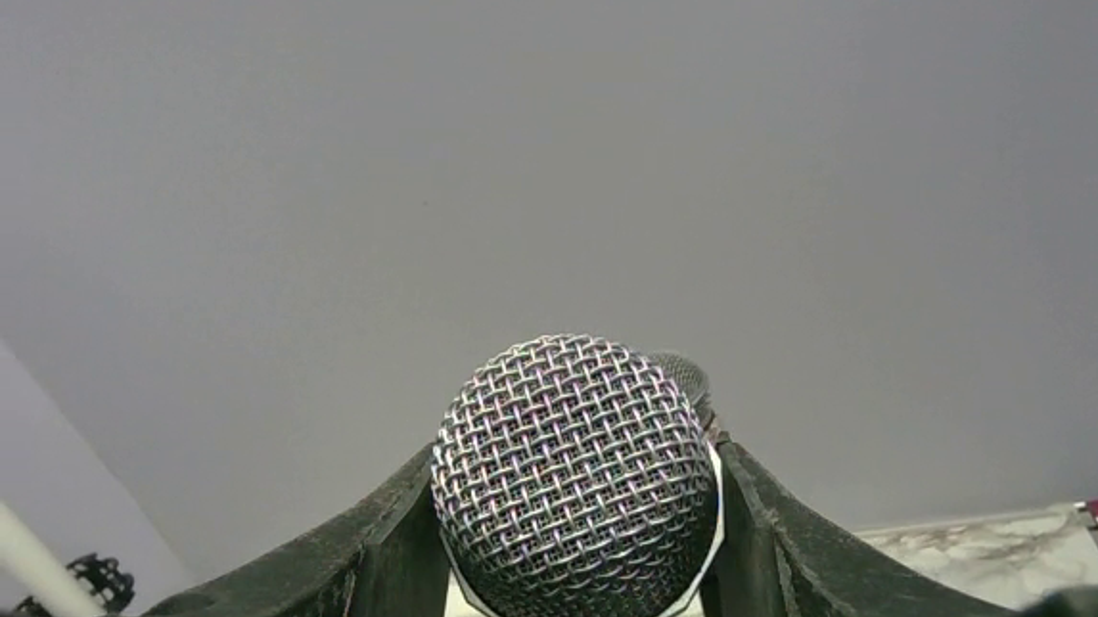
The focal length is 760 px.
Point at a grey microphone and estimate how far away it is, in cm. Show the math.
Pixel: (577, 491)
Edges: (439, 431), (711, 557)
Apparent size = sqrt((711 - 439)**2 + (557 - 431)**2) = 300 px
Actual size ~ 4.6 cm
Depth = focal length * actual size / apparent size = 760 * 4.6 / 300 = 11.7 cm
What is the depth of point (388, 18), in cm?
65.5
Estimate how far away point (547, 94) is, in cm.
67.5
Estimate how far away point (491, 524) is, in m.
0.107
